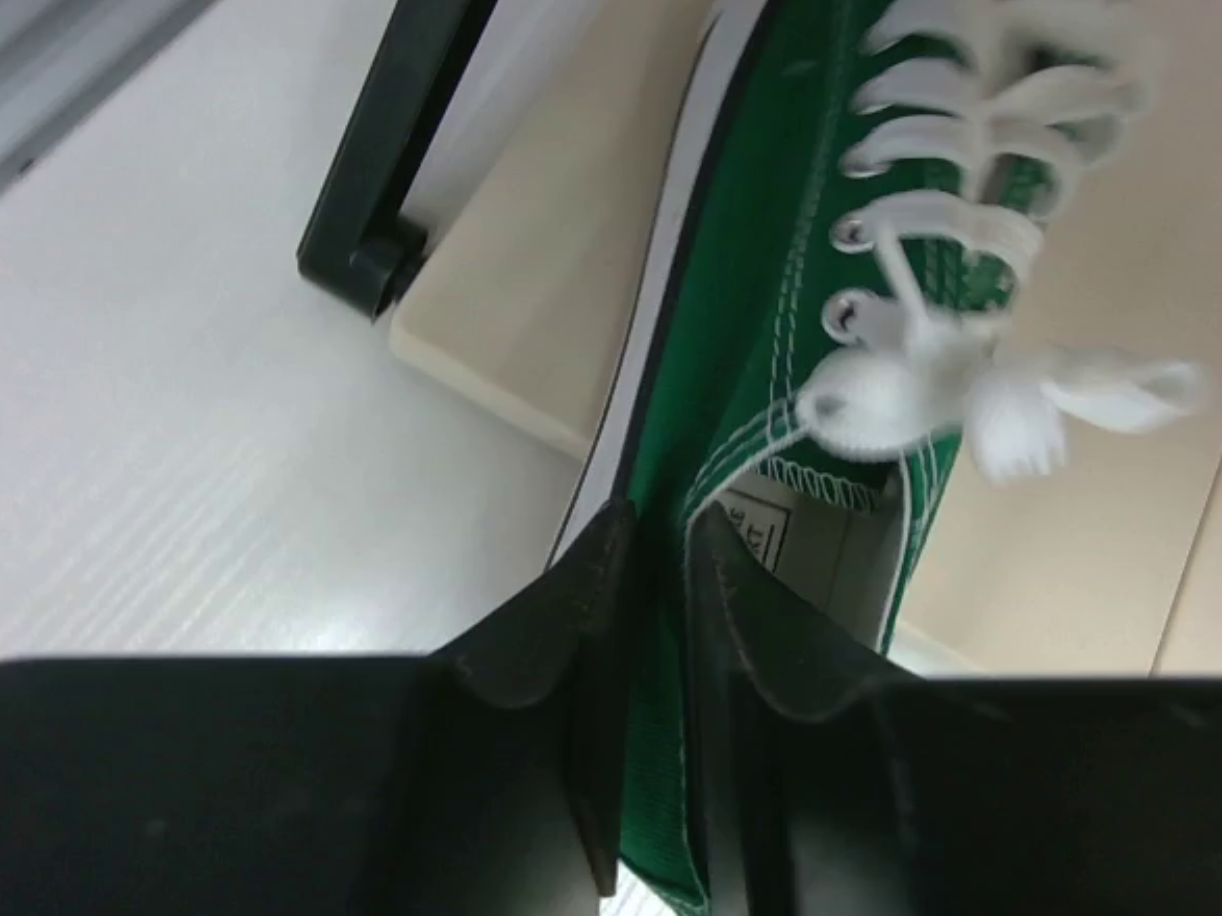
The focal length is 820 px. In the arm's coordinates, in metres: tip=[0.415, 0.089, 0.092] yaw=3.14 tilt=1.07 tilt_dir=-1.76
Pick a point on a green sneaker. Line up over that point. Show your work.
Green sneaker: pixel (898, 105)
Spot straight below the gripper: (661, 522)
Gap right in the picture ≈ 0.040 m
Gap up in the picture ≈ 0.076 m
Picture right, in the arm's axes = (cos(yaw), sin(yaw)) = (cos(3.14), sin(3.14)) = (-1.000, 0.002)
Picture up, in the arm's axes = (-sin(yaw), cos(yaw)) = (-0.002, -1.000)
Move = gap right × picture right + gap up × picture up = 0.040 × (-1.000, 0.002) + 0.076 × (-0.002, -1.000) = (-0.040, -0.076) m
New position = tip + move = (0.415, 0.089) + (-0.040, -0.076) = (0.375, 0.013) m
Distance to move = √((-0.040)² + (-0.076)²) = 0.086 m
Lined up before the move (within 0.02 m)? 0.086 ≥ 0.02, so no
